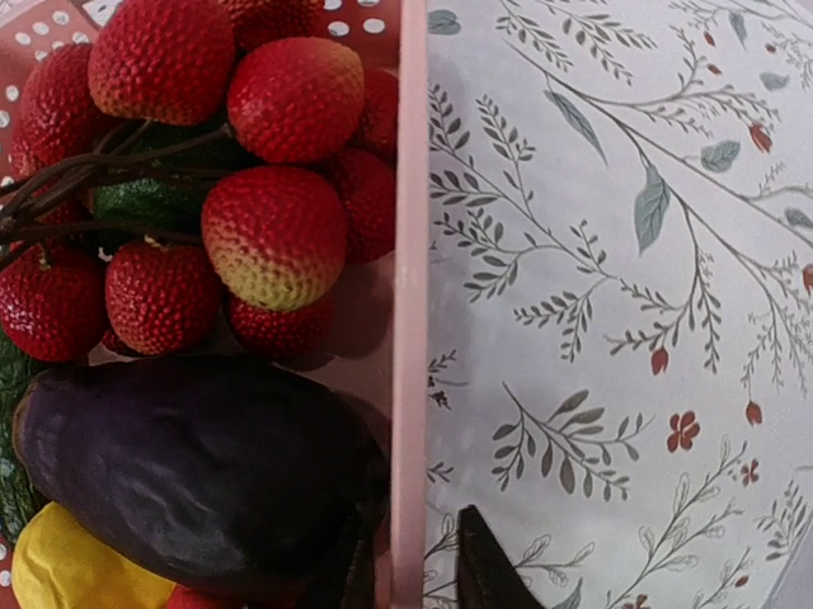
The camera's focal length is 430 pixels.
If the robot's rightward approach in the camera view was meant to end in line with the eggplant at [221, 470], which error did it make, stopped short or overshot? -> overshot
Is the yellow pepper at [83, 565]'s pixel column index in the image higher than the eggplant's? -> no
